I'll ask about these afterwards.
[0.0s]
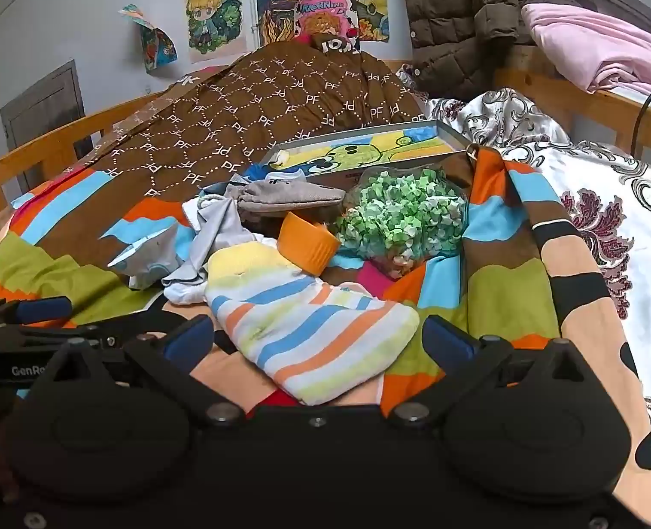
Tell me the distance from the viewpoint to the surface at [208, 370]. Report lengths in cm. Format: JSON {"answer_cm": 25.6}
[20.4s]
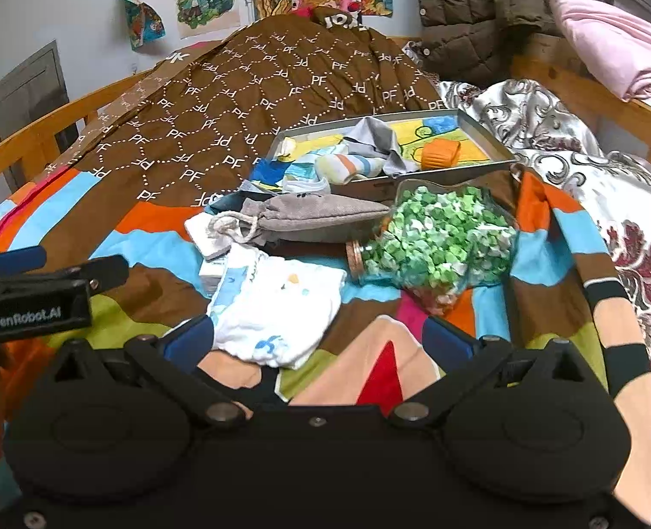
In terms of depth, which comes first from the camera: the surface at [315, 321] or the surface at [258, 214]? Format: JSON {"answer": "surface at [315, 321]"}
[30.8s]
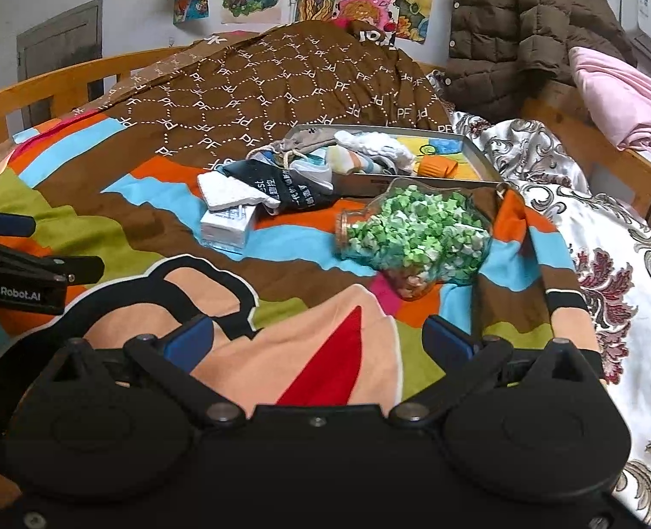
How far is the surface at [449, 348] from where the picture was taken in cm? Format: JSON {"answer_cm": 10.6}
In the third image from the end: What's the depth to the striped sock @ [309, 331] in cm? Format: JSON {"answer_cm": 25.1}
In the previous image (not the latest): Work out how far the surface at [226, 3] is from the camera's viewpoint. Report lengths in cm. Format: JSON {"answer_cm": 88.7}
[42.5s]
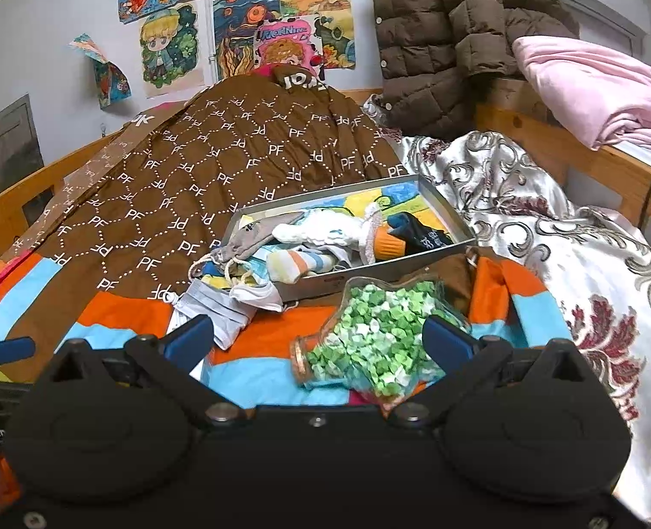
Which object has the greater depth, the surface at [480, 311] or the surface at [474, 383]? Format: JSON {"answer": "surface at [480, 311]"}
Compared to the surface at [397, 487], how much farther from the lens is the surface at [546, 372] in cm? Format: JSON {"answer_cm": 2.7}
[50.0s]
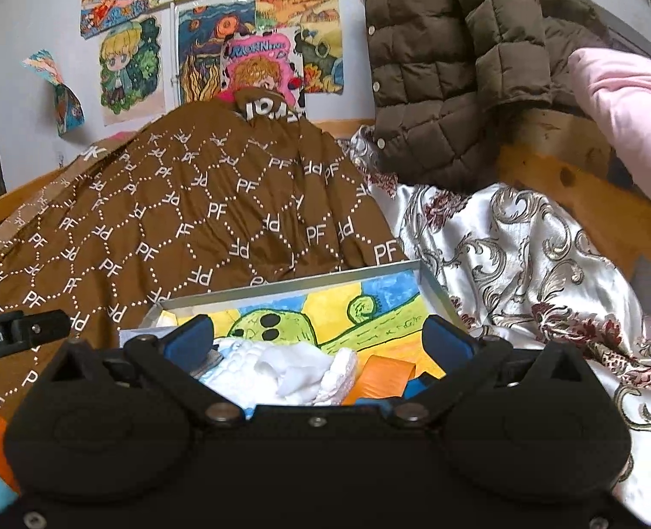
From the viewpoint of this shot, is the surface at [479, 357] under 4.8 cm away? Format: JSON {"answer": false}
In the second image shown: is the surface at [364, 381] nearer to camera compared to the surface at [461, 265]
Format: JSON {"answer": true}
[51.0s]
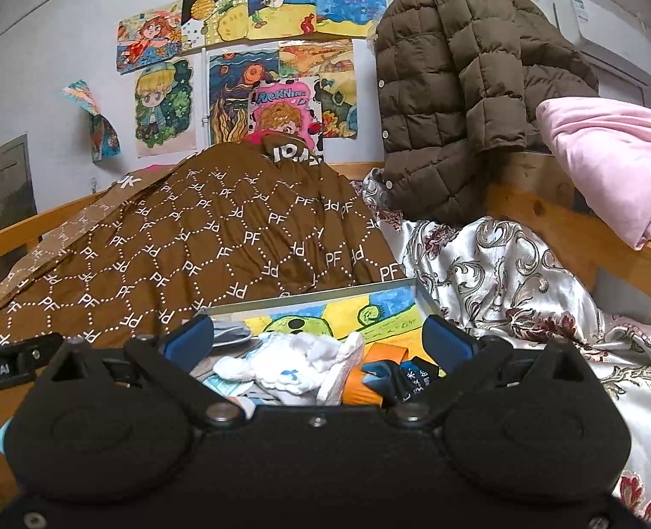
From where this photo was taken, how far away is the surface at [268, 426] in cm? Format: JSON {"answer_cm": 5.5}
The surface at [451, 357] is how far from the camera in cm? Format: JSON {"answer_cm": 10.6}
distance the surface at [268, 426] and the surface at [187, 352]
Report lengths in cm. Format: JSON {"answer_cm": 6.6}
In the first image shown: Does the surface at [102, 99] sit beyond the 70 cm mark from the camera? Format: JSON {"answer": true}
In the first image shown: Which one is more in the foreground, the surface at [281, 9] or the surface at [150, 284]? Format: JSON {"answer": "surface at [150, 284]"}
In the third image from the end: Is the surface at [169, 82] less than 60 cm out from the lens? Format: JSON {"answer": false}
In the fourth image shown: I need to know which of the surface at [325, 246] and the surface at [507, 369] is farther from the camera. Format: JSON {"answer": "surface at [325, 246]"}
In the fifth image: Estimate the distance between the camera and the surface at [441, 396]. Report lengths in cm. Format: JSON {"answer_cm": 6.4}
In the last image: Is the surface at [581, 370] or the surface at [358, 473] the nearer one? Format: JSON {"answer": "surface at [358, 473]"}
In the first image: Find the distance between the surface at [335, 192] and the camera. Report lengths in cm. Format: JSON {"answer_cm": 35.9}
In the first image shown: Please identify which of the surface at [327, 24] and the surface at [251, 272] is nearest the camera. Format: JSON {"answer": "surface at [251, 272]"}
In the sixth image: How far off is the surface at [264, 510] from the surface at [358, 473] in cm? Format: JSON {"answer_cm": 1.6}
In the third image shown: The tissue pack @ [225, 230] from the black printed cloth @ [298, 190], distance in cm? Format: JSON {"answer_cm": 12.7}
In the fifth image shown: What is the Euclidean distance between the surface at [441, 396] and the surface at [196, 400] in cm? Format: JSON {"answer_cm": 5.4}
